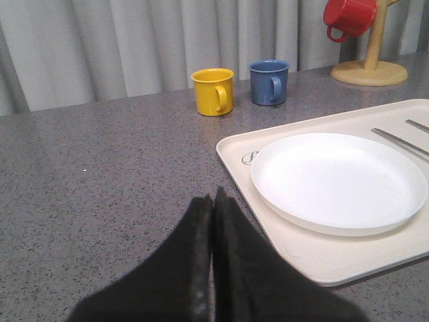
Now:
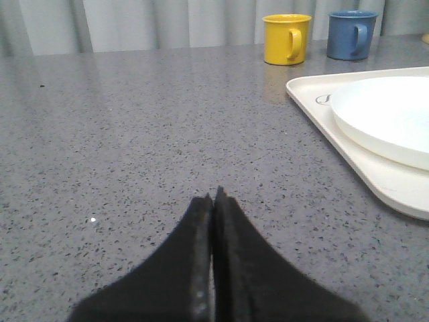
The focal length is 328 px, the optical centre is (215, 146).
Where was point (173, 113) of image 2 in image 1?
[117, 189]
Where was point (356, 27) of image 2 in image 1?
[272, 80]
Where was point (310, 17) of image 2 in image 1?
[232, 73]
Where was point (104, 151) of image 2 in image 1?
[56, 247]
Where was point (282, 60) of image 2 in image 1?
[213, 112]
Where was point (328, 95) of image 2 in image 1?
[252, 153]
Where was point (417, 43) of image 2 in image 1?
[327, 79]
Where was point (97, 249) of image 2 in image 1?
out of view
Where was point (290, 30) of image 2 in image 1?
[216, 88]
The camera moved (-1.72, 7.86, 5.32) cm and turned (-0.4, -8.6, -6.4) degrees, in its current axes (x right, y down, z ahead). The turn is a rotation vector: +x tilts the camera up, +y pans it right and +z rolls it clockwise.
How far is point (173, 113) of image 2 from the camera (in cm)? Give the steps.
In image 1: (117, 189)
Lens distortion: small
Without the rotation = (117, 189) rotated by (0.4, 8.6, 6.4) degrees = (165, 177)
Shift in y = 177 - 113 = 64 px
Pixels from centre = 177 - 146 = 31 px
Depth = (focal length × move down - pixels from centre × move ahead) / shift = (328 × 7.86 - 31 × 5.32) / 64 = (2578.08 - 164.92) / 64 = 2413.16 / 64 = 37.7 cm
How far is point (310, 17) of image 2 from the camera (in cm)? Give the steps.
In image 1: (232, 73)
Lens distortion: small
Without the rotation = (232, 73) rotated by (0.4, 8.6, 6.4) degrees = (291, 74)
Shift in y = 74 - 17 = 57 px
Pixels from centre = 74 - 146 = -72 px
Depth = (focal length × move down - pixels from centre × move ahead) / shift = (328 × 7.86 - (-72) × 5.32) / 57 = (2578.08 - (-383.04)) / 57 = 2961.12 / 57 = 51.9 cm
